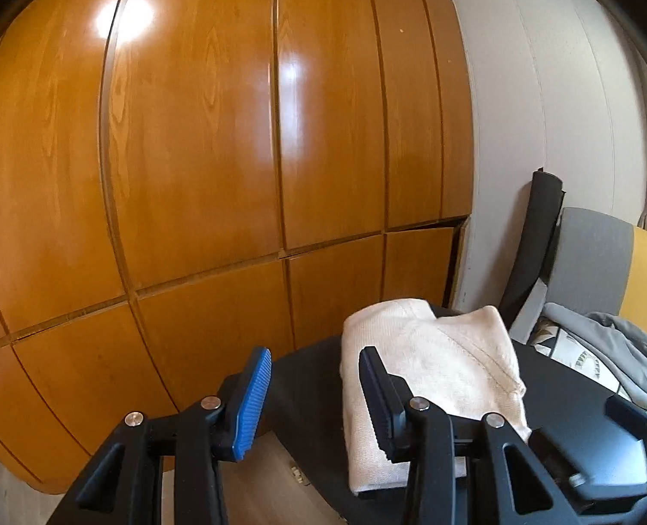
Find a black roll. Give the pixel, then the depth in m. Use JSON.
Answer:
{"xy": [535, 240], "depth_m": 0.895}

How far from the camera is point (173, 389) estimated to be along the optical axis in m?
0.577

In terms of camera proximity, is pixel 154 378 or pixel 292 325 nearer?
pixel 154 378

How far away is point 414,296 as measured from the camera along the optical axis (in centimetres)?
107.5

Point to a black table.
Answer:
[311,369]

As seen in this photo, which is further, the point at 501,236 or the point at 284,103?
the point at 501,236

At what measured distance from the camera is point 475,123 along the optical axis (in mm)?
1119

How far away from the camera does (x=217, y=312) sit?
0.609 m

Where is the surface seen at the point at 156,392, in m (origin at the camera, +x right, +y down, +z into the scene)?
(-0.459, 0.352, 0.553)

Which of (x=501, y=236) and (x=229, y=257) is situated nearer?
(x=229, y=257)

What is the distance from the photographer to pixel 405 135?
0.826 metres

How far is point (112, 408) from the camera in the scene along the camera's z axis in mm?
472

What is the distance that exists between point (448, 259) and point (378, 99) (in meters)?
0.782

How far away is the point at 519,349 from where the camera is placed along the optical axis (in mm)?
480

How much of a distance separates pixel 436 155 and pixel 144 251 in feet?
3.514

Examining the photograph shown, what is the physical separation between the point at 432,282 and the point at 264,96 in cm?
100.3

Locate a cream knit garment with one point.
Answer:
(440, 369)

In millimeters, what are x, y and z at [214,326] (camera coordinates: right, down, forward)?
(-276, 159, 612)

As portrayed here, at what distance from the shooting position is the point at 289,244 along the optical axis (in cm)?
67.8

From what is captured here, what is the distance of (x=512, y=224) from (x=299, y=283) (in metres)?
1.169
